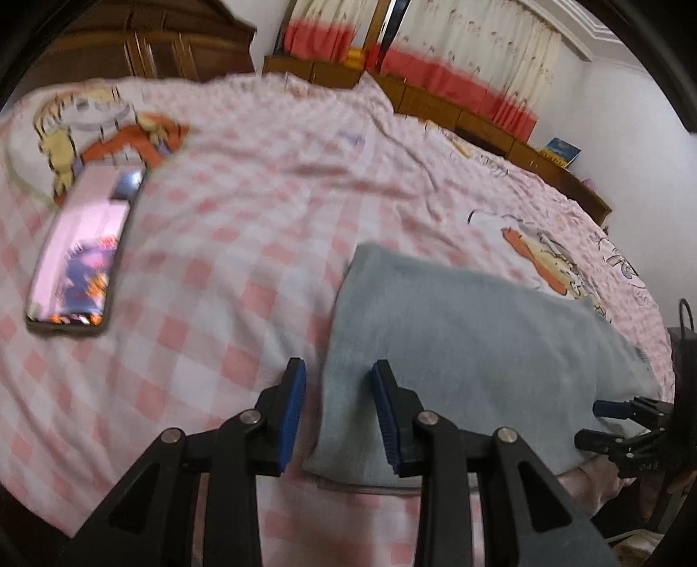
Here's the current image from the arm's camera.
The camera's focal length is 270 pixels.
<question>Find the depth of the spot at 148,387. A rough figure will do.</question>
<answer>Close to 9 cm.</answer>
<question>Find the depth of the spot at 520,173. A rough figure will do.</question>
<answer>Close to 83 cm.</answer>
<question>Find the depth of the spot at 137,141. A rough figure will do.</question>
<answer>Close to 18 cm.</answer>
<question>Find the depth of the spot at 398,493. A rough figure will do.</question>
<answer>Close to 10 cm.</answer>
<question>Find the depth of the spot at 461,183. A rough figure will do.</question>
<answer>Close to 43 cm.</answer>
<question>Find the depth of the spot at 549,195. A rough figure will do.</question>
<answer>Close to 71 cm.</answer>
